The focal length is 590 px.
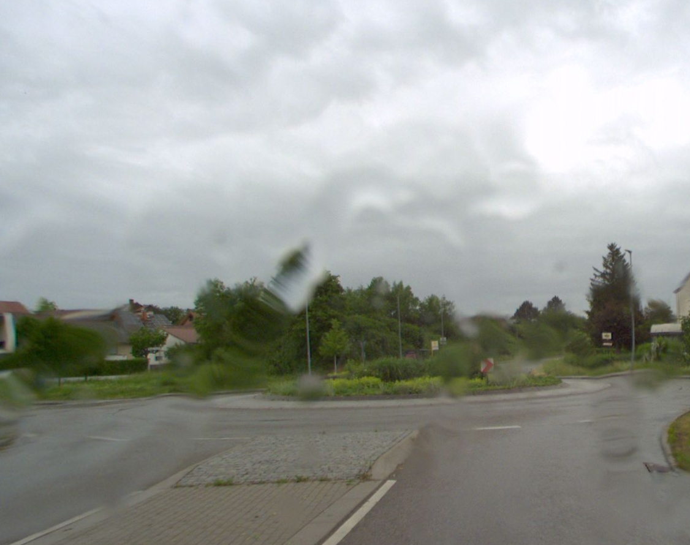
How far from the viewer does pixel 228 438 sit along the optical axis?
1366cm

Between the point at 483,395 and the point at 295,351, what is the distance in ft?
139

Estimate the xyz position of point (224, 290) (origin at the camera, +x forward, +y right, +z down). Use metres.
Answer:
(73.17, -12.54, 2.25)

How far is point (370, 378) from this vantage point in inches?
930

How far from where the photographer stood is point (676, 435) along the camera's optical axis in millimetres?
8997

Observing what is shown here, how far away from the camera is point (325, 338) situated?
58684 mm

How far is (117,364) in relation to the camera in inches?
2952

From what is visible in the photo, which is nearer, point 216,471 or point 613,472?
point 613,472

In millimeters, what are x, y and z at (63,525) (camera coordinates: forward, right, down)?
(3220, -1321, 1230)

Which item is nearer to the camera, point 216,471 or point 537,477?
point 537,477

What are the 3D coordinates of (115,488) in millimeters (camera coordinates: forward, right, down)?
(8720, -2947, 2872)

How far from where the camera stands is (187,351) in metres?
77.2

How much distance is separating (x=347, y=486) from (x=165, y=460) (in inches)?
186

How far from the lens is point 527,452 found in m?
9.06

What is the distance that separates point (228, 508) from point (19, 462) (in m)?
3.74

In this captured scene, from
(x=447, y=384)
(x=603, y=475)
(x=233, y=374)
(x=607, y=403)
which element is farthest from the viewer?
(x=233, y=374)

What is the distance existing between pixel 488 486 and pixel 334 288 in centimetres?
5515

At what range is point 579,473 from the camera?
7.38m

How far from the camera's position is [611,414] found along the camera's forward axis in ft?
43.0

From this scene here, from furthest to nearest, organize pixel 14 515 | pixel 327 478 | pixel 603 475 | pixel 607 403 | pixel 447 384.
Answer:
pixel 447 384
pixel 607 403
pixel 327 478
pixel 603 475
pixel 14 515

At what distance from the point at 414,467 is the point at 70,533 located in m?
5.71

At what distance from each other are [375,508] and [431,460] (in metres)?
2.90

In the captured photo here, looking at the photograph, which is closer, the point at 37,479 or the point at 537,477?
the point at 37,479
